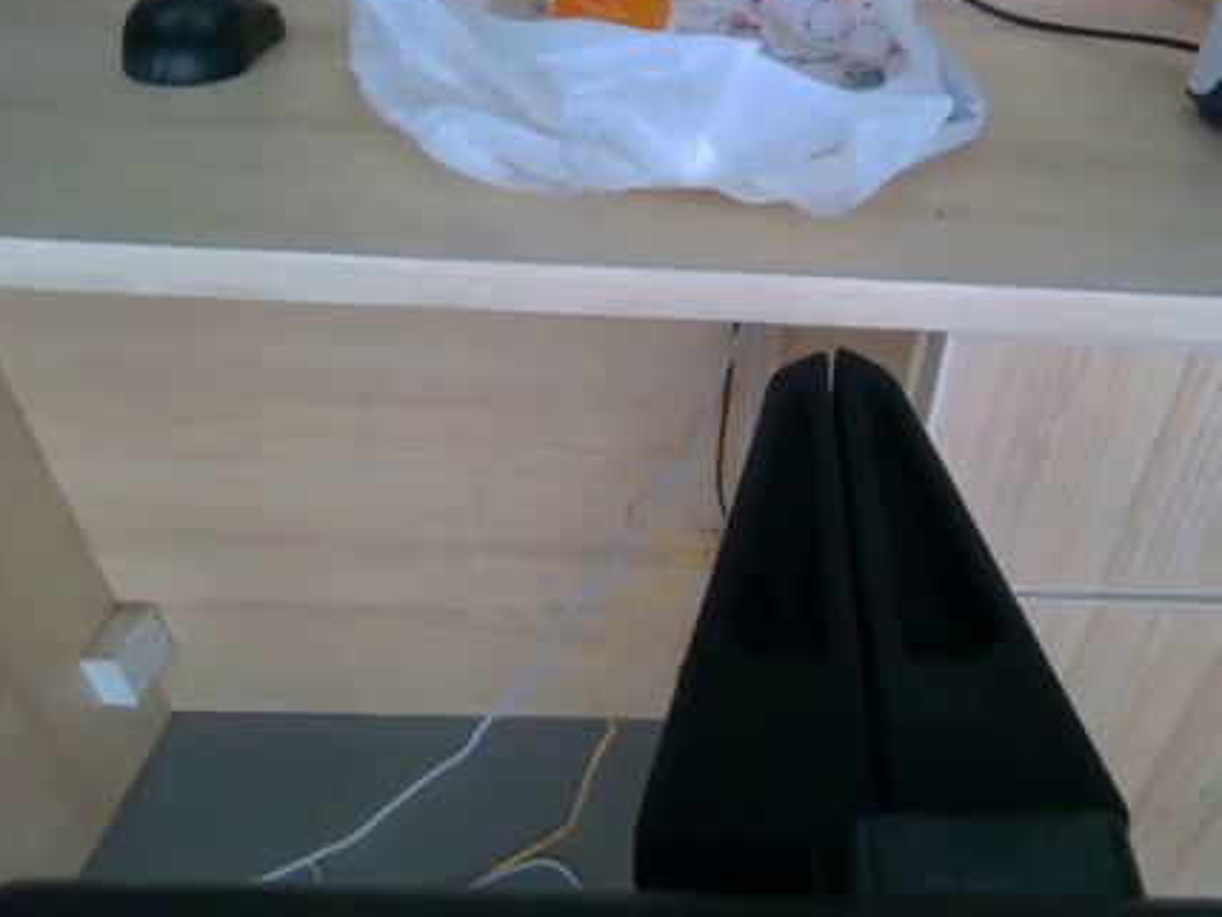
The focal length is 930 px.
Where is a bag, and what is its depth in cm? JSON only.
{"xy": [666, 61], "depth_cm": 25.5}
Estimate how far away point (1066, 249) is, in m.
0.331
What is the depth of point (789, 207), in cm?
34.2
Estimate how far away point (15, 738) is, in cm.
91.8
